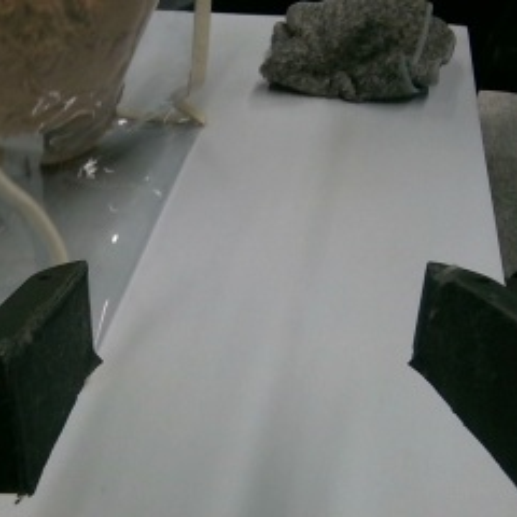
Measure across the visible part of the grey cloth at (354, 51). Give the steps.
Actual size ≈ 16.0 cm
Edges: (268, 51), (453, 51)
Size in pixels = 453 - 268 = 185 px
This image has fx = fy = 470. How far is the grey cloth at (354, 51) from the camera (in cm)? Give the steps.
Depth = focal length · actual size / size in pixels = 470 · 16.0 / 185 = 40.6 cm
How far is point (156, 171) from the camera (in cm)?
35.6
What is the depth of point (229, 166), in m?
0.35
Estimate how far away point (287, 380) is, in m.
0.24
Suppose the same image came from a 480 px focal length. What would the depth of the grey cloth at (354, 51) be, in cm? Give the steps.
Depth = focal length · actual size / size in pixels = 480 · 16.0 / 185 = 41.5 cm
